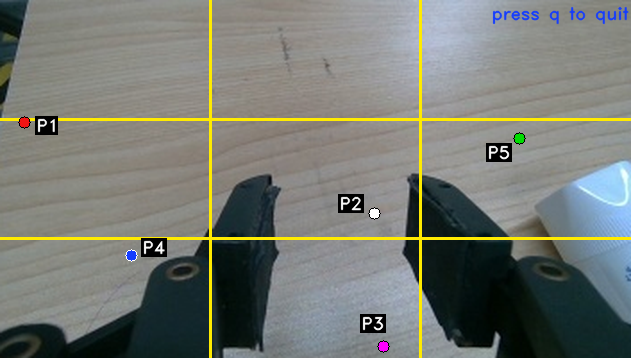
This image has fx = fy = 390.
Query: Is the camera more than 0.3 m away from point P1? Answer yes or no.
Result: no
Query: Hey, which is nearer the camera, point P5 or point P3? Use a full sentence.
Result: Of point P5 and point P3, the one in front from the camera's view is point P3.
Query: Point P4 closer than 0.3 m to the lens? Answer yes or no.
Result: yes
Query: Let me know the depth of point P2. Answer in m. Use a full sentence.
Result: Seen from the camera, point P2 lies at a depth of 0.17 m.
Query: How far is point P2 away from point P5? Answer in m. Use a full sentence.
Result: The real-world distance between point P2 and point P5 is approximately 0.09 m.
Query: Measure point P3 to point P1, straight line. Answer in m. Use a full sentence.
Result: The straight-line distance between point P3 and point P1 is 0.20 m.
